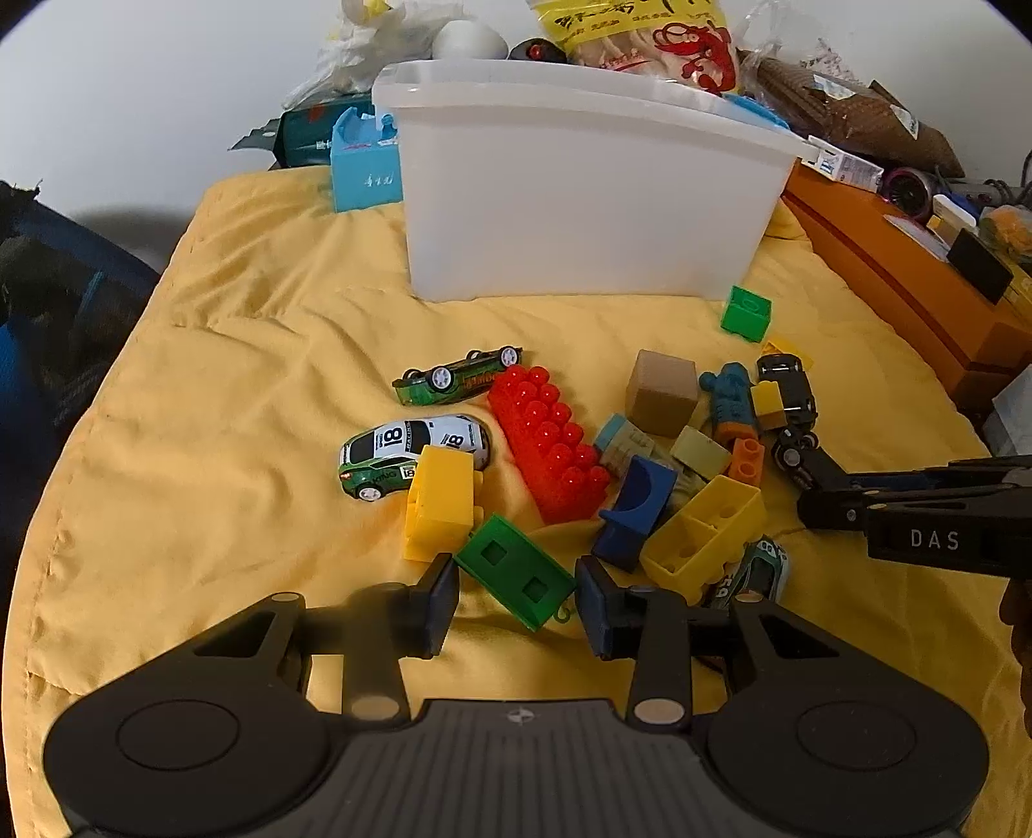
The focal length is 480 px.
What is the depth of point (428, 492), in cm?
16.2
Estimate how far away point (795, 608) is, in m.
0.173
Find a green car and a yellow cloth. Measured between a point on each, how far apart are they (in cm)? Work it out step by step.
Green car: at (458, 378), depth: about 21.3 cm
Yellow cloth: at (257, 386), depth: about 22.3 cm
Offset in the image plane: about 10.8 cm
Depth offset = 22.3 - 21.3 = 1.0 cm
Straight-line distance = sqrt(offset in the image plane^2 + depth offset^2) = sqrt(10.8^2 + 1.0^2) = 10.8 cm
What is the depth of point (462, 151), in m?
0.211
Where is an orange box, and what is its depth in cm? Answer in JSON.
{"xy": [903, 290], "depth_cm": 32.3}
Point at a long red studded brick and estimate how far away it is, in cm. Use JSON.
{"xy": [549, 442], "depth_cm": 19.7}
